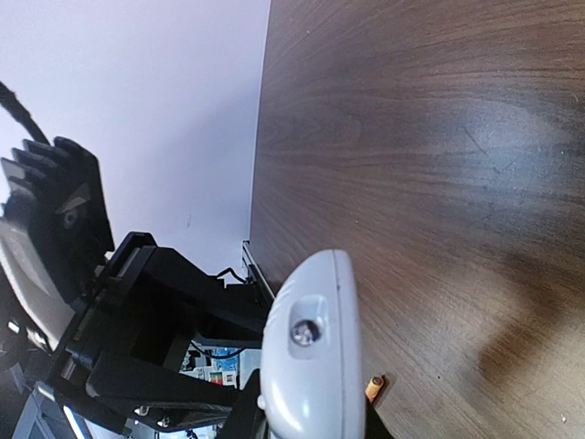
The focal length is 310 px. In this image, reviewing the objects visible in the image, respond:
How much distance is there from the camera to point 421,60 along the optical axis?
0.177 metres

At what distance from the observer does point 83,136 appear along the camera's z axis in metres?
0.579

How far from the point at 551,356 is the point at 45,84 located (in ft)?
2.940

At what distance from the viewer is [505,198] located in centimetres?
12.6

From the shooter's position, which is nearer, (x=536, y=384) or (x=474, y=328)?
(x=536, y=384)

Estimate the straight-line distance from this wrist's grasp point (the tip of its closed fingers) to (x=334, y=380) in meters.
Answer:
0.054

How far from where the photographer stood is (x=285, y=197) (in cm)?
45.5

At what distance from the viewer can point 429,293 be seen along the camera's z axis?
178 millimetres

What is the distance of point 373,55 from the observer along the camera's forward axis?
231 mm

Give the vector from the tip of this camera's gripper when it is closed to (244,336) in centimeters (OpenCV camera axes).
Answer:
(-2.9, 0.7, 5.9)

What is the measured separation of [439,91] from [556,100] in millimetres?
80

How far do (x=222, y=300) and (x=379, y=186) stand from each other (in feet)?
0.494

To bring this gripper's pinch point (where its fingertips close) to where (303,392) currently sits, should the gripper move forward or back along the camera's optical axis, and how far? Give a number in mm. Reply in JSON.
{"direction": "back", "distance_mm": 46}

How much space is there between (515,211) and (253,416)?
0.136 m

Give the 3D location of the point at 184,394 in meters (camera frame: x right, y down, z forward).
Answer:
(-0.042, 0.067, 0.099)

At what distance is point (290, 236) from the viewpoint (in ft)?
1.430

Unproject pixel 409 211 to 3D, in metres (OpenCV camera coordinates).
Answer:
(0.075, -0.004, 0.199)

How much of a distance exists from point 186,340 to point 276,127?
40.7 centimetres

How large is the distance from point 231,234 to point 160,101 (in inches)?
13.99

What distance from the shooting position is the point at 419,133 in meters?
0.186

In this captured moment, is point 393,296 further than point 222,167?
No

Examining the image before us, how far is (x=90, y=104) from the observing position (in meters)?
0.564

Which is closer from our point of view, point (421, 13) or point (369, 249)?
point (421, 13)

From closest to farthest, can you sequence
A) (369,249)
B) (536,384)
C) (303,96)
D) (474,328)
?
(536,384) → (474,328) → (369,249) → (303,96)

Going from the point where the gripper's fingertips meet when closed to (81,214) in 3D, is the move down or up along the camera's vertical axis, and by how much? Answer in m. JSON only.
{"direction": "up", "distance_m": 0.056}

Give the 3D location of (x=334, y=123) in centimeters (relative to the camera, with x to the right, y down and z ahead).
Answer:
(3.8, -9.5, 30.3)

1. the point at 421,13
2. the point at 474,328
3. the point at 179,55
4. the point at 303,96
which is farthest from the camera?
the point at 179,55
